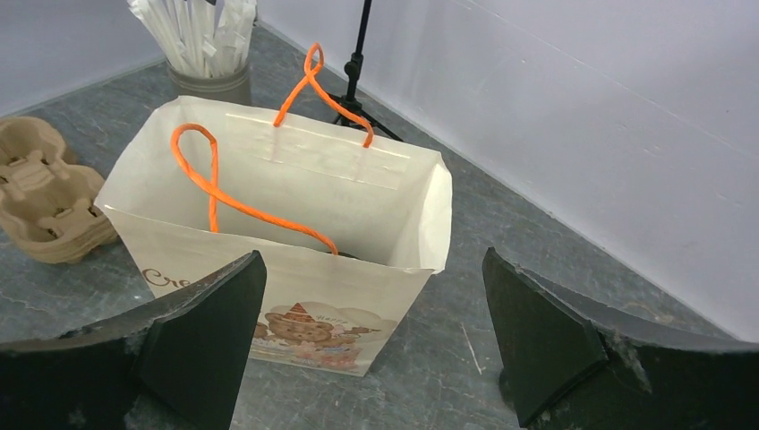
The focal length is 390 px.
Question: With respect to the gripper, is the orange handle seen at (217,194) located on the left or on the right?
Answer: left

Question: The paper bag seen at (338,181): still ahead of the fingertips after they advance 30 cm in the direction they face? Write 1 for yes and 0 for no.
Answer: 0

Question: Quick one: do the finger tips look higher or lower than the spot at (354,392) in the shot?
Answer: higher

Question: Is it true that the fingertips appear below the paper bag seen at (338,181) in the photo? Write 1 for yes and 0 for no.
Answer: 1

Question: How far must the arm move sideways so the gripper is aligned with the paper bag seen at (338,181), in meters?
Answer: left: 0.034 m

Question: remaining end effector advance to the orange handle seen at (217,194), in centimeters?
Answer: 4.6 cm

